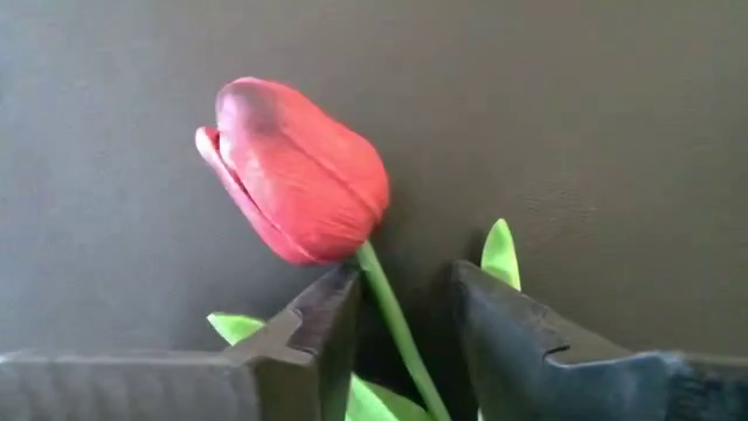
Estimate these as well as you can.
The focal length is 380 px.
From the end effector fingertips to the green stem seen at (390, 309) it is 0.6 in.
